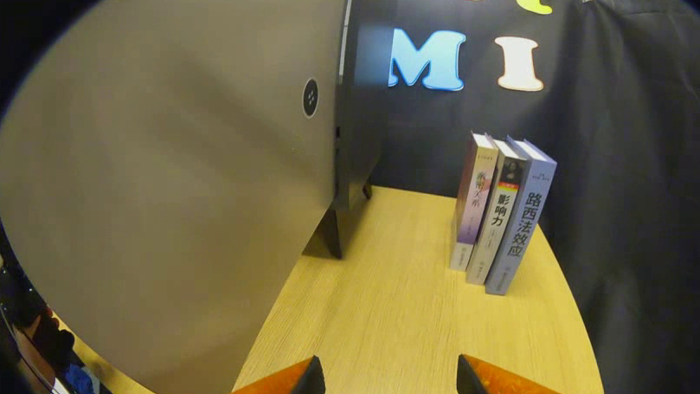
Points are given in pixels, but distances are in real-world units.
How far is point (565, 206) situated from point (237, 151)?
33.47 inches

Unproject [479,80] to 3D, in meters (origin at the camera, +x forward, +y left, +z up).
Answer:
(0.743, -0.391, 0.447)

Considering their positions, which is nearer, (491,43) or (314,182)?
(314,182)

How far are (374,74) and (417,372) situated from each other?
0.49 meters

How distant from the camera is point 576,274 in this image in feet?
1.78

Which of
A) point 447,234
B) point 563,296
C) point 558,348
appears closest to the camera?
point 558,348

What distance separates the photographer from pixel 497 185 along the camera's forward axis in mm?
297

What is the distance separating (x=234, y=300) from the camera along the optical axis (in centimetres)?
16.8

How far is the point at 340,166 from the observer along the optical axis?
1.174 feet

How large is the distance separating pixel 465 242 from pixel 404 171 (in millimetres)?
475

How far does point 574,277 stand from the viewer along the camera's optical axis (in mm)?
549

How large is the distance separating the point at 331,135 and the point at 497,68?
0.75 metres

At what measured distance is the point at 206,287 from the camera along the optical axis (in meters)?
0.14

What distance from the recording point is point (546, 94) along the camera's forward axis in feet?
2.24

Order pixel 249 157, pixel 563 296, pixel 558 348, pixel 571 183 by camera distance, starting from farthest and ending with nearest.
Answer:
pixel 571 183 > pixel 563 296 > pixel 558 348 > pixel 249 157

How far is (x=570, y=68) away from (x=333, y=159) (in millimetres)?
949

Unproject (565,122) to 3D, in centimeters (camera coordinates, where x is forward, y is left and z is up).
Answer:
(66.3, -67.4, 31.4)

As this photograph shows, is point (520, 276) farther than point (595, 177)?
No

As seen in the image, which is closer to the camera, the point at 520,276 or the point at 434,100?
the point at 520,276

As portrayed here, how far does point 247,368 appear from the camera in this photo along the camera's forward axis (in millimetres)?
243

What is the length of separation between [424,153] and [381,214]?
0.35m

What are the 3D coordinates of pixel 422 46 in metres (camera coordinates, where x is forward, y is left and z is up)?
(0.780, -0.215, 0.592)

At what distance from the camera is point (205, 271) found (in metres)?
0.14
